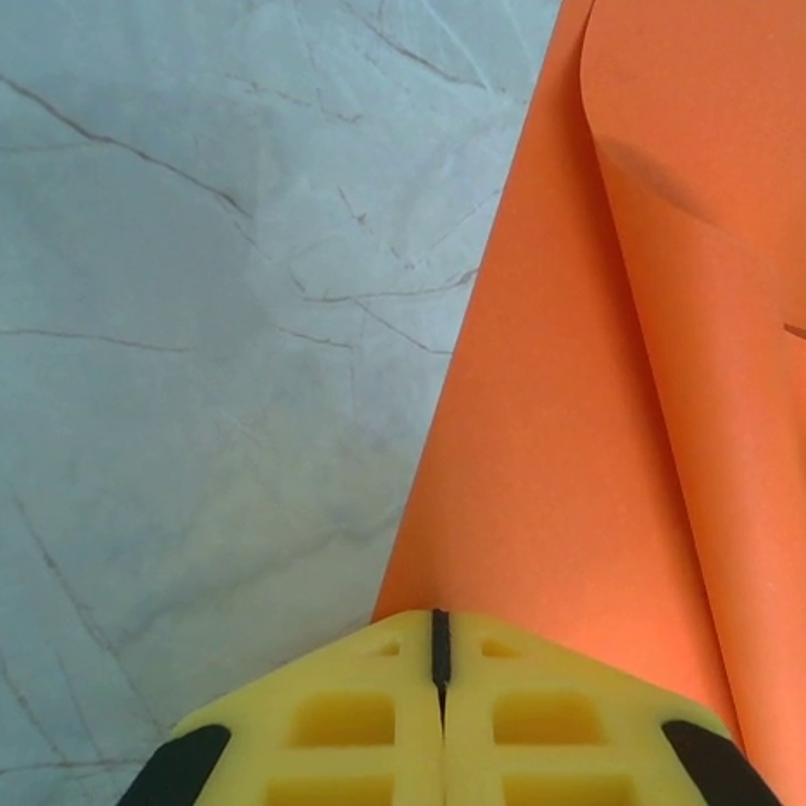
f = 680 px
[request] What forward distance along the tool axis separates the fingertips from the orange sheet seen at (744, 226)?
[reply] 35 mm
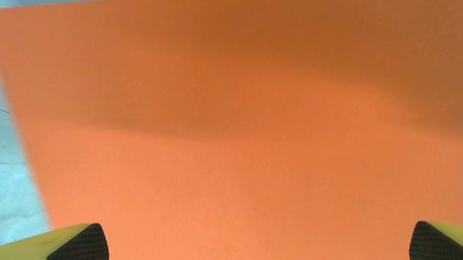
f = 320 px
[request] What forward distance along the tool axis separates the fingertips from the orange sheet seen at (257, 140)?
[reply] 44 mm
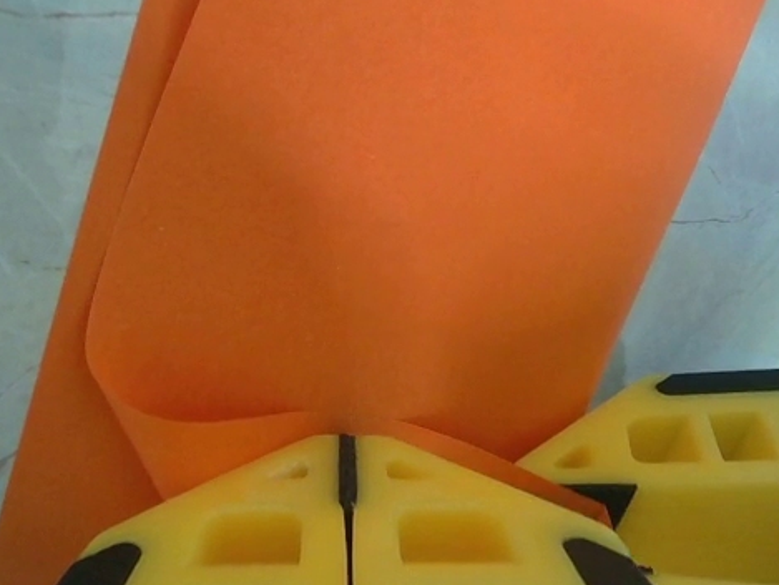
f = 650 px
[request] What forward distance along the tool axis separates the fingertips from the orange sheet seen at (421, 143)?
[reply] 15 mm
